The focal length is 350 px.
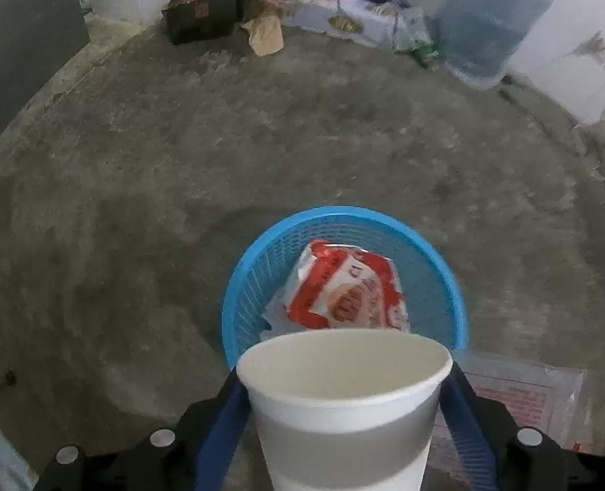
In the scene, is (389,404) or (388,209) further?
(388,209)

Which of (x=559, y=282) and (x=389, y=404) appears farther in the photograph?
(x=559, y=282)

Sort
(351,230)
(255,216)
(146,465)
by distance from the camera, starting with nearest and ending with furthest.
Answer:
(146,465), (351,230), (255,216)

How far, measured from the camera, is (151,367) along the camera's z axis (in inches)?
19.30

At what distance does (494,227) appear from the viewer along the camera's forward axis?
656 millimetres

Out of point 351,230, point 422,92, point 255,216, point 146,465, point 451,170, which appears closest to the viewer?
point 146,465

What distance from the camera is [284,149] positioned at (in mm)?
662

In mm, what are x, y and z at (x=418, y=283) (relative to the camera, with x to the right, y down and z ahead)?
(138, 44, 401)

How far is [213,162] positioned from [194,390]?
40.2 cm

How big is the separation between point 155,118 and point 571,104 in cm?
124.5

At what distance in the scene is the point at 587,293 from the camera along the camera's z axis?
63.2 cm

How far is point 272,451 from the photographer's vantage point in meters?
0.092

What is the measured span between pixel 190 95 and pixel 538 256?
845 mm

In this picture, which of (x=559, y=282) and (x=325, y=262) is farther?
(x=559, y=282)

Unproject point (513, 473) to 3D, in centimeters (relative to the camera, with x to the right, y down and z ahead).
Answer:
(4.6, 5.0, 5.5)

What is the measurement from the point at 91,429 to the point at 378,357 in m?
0.555

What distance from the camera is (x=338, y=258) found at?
16.14 inches

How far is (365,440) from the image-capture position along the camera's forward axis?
0.081 metres

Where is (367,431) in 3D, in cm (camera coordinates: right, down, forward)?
(1.6, 4.8, 8.0)

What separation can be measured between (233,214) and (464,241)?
1.435ft

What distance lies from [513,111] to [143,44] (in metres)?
1.035

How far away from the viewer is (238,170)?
63.5 cm

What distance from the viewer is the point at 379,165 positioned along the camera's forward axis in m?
0.675
